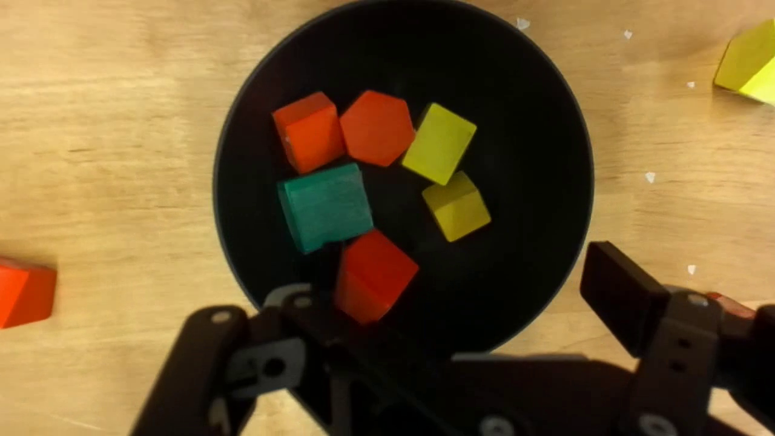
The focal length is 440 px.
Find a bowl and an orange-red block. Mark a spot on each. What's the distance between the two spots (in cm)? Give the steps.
Bowl: at (536, 181), depth ≈ 22.7 cm
Orange-red block: at (26, 295), depth ≈ 23.6 cm
Offset across the image ≈ 27.4 cm
Depth offset = 23.6 - 22.7 = 0.9 cm
Distance = √(offset across the image² + depth offset²) = √(27.4² + 0.9²) = 27.4 cm
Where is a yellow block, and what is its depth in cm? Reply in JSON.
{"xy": [749, 66], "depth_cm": 24.3}
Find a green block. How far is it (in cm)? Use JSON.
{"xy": [330, 206], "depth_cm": 22.9}
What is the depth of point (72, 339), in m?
0.27
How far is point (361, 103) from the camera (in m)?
0.22
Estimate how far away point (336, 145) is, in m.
0.23
